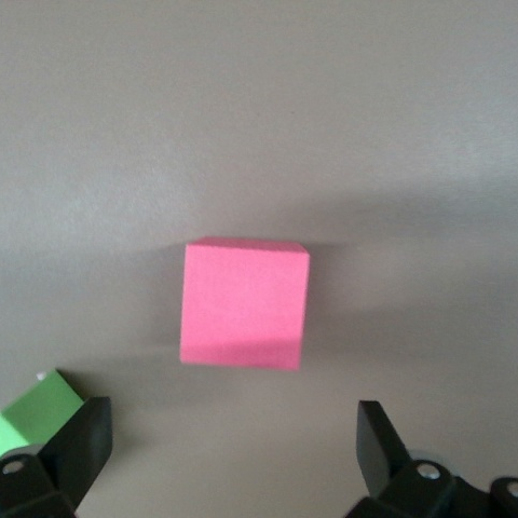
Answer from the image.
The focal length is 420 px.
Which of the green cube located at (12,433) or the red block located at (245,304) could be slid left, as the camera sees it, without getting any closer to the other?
The green cube.
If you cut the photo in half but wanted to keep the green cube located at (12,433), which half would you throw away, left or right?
Right.
